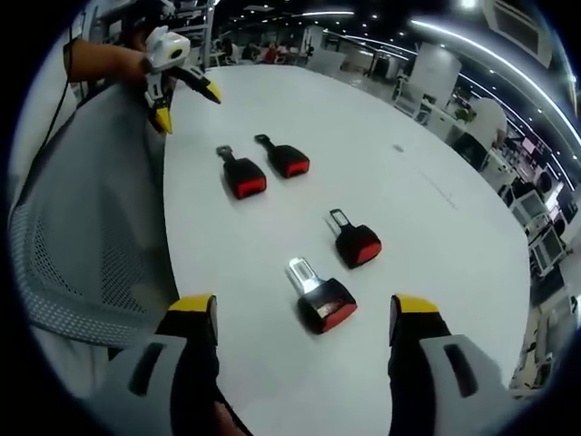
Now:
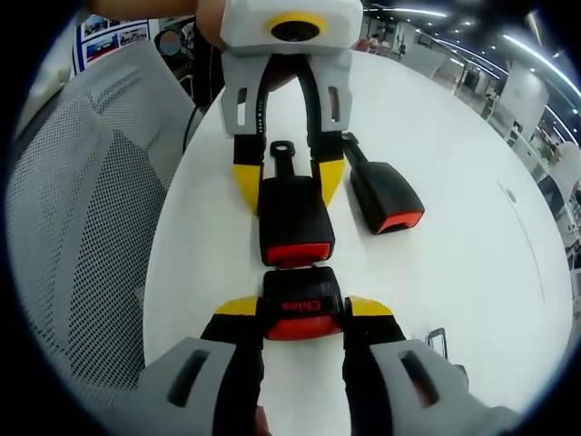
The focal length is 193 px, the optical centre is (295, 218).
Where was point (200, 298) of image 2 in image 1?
[204, 228]
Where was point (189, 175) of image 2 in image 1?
[174, 176]
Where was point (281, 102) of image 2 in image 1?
[219, 125]
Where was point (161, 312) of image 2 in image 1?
[180, 244]
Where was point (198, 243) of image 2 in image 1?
[194, 205]
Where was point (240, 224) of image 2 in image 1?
[215, 192]
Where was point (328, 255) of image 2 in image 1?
[263, 190]
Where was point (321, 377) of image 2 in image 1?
[279, 248]
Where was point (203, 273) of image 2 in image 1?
[202, 217]
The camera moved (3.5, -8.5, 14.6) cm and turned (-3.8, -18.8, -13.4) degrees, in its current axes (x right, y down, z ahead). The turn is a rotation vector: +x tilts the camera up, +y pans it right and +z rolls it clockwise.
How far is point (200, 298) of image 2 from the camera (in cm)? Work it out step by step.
In image 1: (204, 228)
Lens distortion: too large to triangulate
Depth by eye ≈ 12.9 cm
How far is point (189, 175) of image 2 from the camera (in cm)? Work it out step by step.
In image 1: (174, 176)
Lens distortion: too large to triangulate
Depth by eye ≈ 20.0 cm
